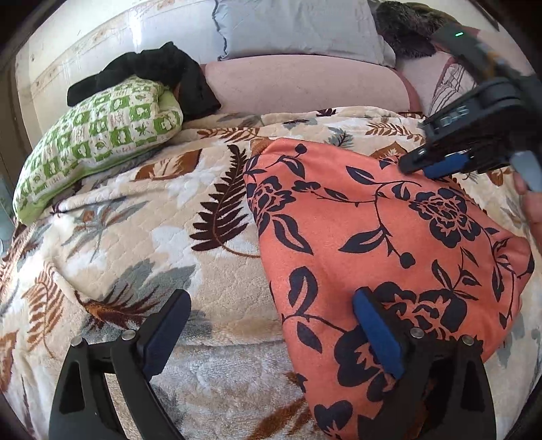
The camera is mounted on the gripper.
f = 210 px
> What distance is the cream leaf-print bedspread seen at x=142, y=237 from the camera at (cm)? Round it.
around 21 cm
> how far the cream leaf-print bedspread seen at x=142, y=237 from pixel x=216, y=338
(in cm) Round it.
around 16 cm
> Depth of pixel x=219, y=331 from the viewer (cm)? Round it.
around 13 cm
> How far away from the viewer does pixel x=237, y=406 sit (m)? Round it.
around 0.09 m
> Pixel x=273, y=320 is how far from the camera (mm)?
around 137 mm
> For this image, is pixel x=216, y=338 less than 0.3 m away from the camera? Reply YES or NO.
YES
